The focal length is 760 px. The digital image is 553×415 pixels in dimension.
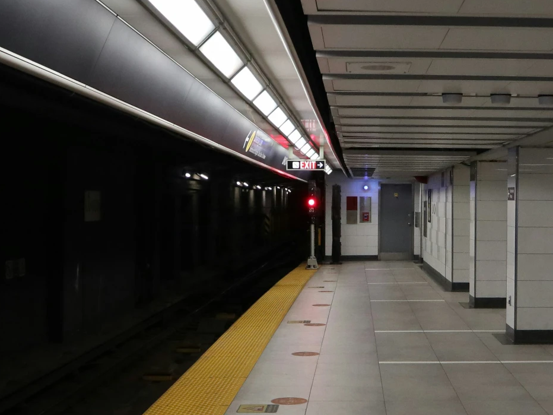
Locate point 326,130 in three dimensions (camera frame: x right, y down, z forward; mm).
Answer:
(793, -1167, 11574)

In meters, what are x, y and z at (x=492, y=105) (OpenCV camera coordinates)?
(2.14, -1.01, 7.28)

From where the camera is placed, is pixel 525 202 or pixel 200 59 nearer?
pixel 200 59

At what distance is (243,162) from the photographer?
21969mm

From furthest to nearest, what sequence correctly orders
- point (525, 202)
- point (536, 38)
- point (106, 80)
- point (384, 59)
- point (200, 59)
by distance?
point (525, 202) > point (200, 59) > point (106, 80) > point (384, 59) > point (536, 38)

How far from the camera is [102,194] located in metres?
14.5

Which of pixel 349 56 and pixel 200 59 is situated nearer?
pixel 349 56

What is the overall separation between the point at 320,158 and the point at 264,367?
40.8ft

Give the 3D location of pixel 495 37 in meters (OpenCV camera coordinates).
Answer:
(1.35, -1.05, 4.53)

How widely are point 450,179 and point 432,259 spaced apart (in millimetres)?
4376

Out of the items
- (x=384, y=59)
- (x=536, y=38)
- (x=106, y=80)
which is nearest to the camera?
(x=536, y=38)

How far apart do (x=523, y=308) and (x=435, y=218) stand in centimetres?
1106

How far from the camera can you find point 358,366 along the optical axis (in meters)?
9.80

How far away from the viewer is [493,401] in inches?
310

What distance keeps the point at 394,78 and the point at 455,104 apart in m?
1.36

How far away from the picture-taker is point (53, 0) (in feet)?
17.4

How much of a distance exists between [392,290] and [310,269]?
6592 millimetres

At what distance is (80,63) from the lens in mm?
6154

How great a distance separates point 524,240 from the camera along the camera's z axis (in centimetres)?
1133

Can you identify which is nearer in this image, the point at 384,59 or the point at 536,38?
the point at 536,38

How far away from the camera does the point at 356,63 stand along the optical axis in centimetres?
558

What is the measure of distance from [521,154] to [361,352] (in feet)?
12.8

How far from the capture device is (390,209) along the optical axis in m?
33.3
